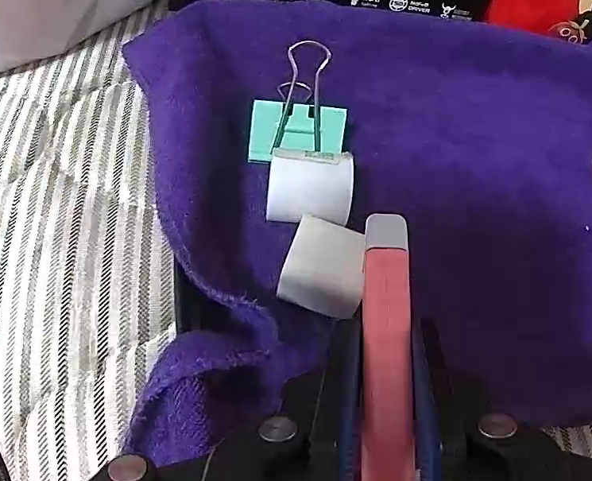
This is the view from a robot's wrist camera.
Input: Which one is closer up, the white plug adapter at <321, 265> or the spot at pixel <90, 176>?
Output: the white plug adapter at <321, 265>
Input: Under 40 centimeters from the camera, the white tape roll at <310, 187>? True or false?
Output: true
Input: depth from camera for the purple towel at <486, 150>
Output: 23.7 centimeters
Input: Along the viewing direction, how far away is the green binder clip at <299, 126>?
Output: 20.6 centimeters
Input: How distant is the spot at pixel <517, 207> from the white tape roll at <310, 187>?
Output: 11.0 centimeters
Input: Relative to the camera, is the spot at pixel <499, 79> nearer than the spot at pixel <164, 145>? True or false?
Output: false
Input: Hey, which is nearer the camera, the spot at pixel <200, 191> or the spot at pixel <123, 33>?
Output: the spot at pixel <200, 191>
